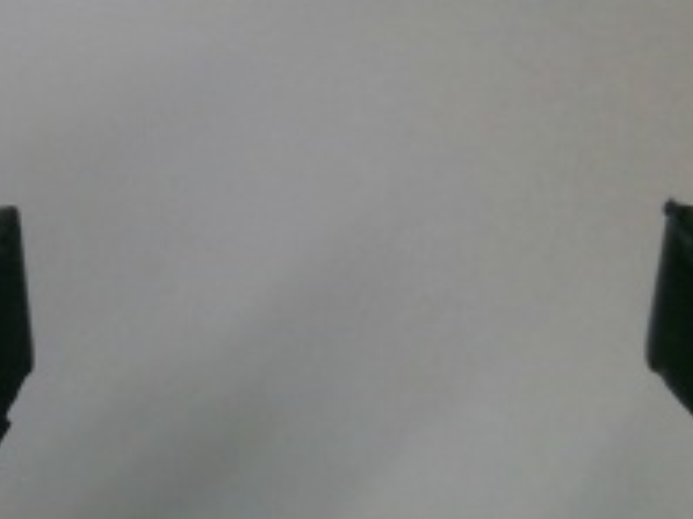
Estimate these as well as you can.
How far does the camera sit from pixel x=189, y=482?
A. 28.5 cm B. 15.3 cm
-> B
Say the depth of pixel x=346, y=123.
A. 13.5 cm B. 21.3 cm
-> B
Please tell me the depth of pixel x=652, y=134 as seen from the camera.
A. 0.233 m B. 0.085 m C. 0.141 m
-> A
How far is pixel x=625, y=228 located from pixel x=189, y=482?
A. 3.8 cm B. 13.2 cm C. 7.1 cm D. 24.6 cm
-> B
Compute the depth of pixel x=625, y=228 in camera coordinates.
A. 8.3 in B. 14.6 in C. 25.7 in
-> A
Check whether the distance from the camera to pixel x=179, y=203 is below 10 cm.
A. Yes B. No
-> B
